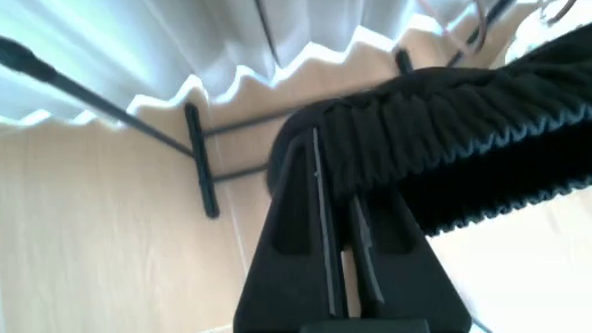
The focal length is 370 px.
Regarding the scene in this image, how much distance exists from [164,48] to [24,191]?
2.568ft

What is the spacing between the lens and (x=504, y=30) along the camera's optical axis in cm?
128.3

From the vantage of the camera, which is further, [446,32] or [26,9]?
[446,32]

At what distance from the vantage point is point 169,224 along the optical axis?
4.127 ft

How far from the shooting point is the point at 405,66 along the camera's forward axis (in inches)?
49.71

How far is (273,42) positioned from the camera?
1064 mm

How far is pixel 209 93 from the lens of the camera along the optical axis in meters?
1.25

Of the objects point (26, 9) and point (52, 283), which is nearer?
point (26, 9)

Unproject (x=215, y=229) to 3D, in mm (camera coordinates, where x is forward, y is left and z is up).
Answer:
(1247, 267, -207)

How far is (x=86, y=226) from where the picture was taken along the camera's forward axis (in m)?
1.27

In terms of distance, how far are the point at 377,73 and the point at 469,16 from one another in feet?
1.27

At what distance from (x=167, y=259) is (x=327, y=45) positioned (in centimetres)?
88.5

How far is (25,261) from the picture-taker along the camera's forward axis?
49.75 inches

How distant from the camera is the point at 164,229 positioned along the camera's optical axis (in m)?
1.26

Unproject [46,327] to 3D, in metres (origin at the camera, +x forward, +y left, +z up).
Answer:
(1.219, 0.809, -0.523)

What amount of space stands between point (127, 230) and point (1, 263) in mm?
440

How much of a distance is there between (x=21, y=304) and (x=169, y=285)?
1.637 ft

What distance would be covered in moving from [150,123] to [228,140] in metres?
0.28

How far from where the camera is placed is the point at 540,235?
3.850 ft

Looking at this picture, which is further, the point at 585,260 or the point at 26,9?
the point at 585,260

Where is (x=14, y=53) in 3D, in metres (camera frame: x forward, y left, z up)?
(0.463, 0.352, 0.142)
